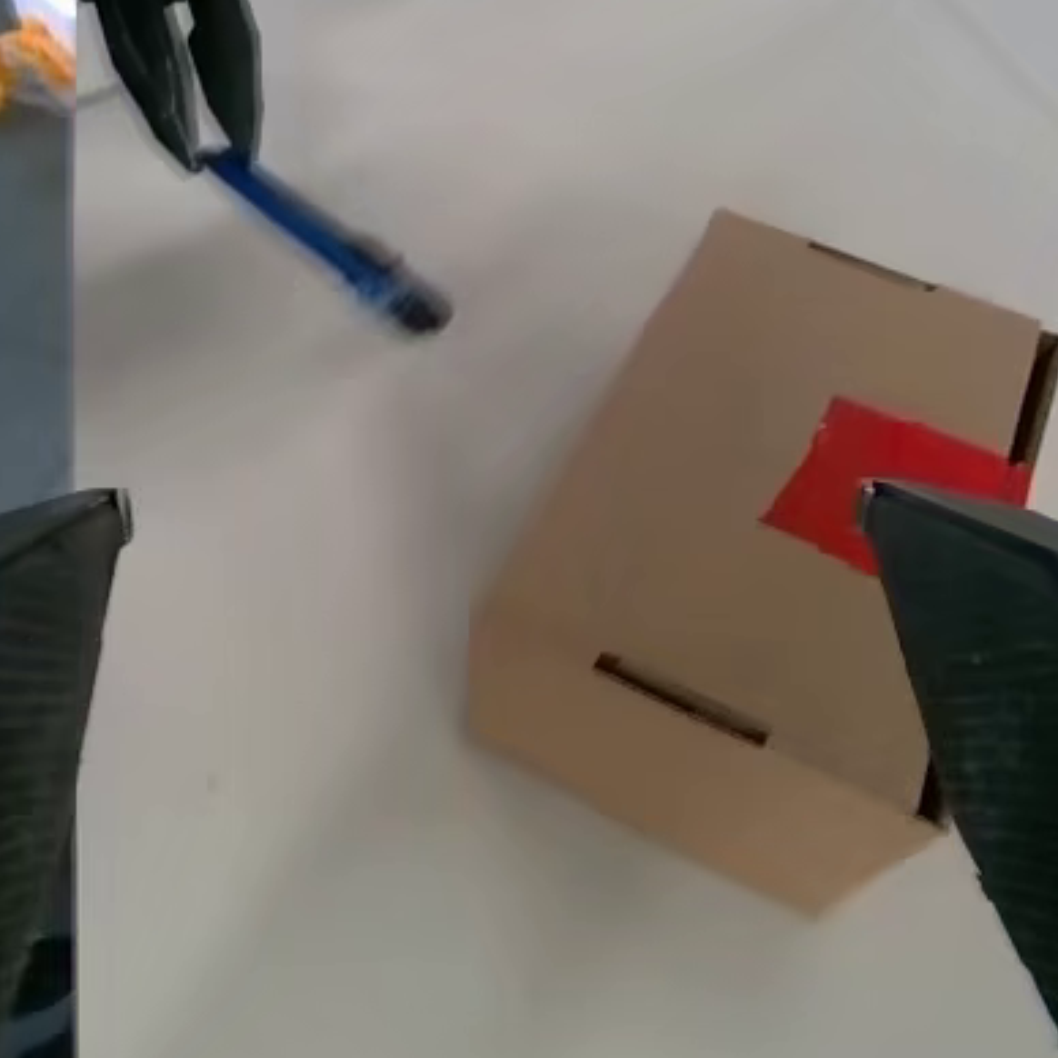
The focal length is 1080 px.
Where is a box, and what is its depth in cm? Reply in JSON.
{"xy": [767, 560], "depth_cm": 22.7}
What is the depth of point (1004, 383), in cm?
26.2
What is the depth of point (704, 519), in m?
0.233
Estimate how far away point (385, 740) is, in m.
0.259
